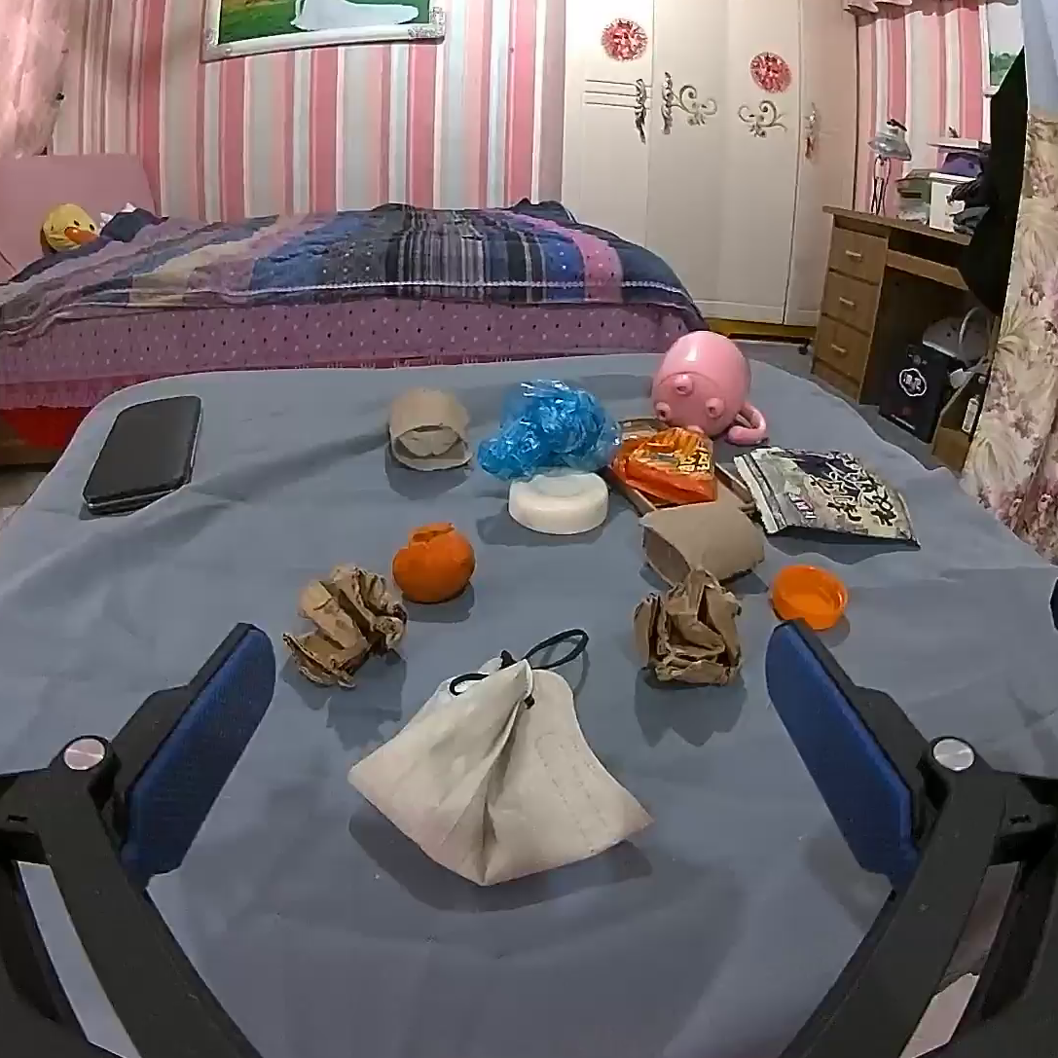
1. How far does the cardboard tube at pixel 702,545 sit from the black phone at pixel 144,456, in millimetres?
372 mm.
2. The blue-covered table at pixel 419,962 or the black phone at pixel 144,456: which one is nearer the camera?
The blue-covered table.
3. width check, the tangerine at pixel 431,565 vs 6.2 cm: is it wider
No.
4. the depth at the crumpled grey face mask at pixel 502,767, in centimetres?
18.1 cm.
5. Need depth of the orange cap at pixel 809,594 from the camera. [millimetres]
278 mm.
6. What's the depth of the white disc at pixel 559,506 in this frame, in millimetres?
340 mm.
